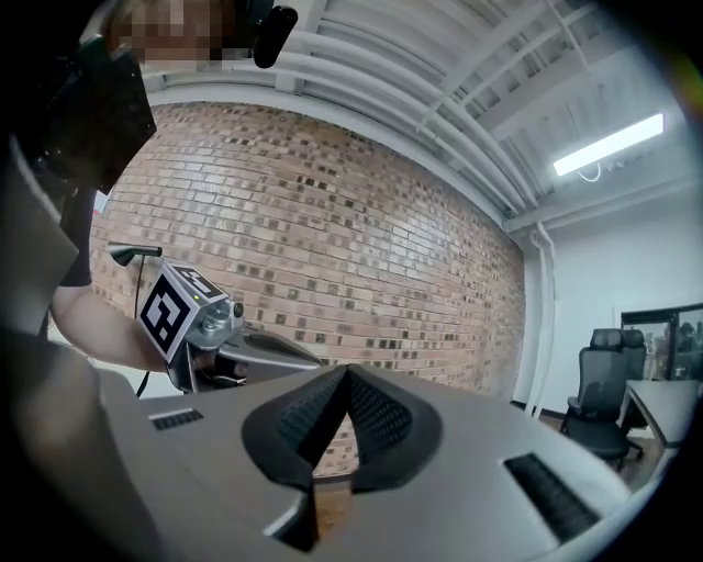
[request] Tell me how far into the scene the point at (230, 278) sits, measured from the camera.
[reply] 632 millimeters.
[request] Tell me the distance from the viewpoint to the point at (256, 181).
[reply] 710 millimeters.
[request] Which is closer: the point at (467, 322), the point at (460, 171)?
[reply] The point at (467, 322).
[request] how far away is the point at (302, 328) from the camera in this shot
[reply] 716 millimeters.
